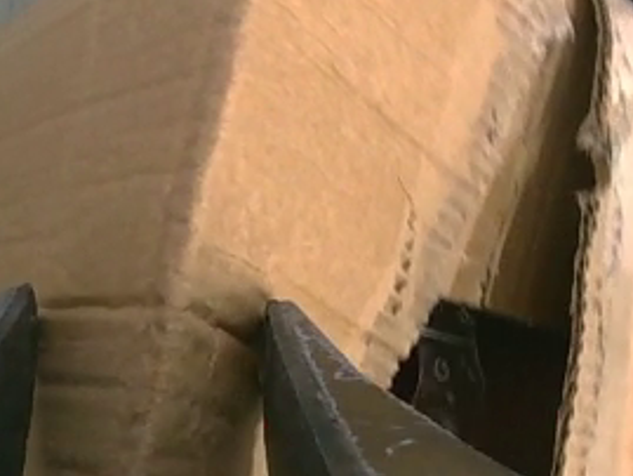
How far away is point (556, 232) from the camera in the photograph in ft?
0.654

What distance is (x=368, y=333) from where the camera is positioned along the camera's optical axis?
6.01 inches

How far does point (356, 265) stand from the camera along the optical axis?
15.1cm

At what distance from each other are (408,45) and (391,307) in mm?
45

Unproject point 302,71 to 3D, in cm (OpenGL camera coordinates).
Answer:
(-0.2, 2.6, -14.4)

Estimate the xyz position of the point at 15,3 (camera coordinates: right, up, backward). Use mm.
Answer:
(-103, 80, -303)

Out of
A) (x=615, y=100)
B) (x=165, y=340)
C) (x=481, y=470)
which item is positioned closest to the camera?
(x=481, y=470)

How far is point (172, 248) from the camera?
0.132m

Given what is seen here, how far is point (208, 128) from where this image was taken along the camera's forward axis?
0.134m

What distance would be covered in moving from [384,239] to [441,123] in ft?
0.086

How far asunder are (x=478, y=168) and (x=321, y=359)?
0.074 meters

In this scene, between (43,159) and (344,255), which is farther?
(43,159)

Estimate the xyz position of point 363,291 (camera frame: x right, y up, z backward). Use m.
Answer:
(0.007, -0.008, -0.152)

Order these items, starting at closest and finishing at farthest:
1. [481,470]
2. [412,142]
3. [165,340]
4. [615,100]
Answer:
[481,470]
[165,340]
[412,142]
[615,100]

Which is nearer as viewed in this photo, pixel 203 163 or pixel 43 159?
pixel 203 163

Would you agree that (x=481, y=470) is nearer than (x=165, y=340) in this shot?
Yes

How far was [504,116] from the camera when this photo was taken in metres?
0.185

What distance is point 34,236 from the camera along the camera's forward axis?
0.172 m

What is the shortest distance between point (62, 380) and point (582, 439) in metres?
0.102

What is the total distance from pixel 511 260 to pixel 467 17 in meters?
0.048

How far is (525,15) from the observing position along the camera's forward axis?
191 millimetres

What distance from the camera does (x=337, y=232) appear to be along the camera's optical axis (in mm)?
148

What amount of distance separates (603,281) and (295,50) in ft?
0.293
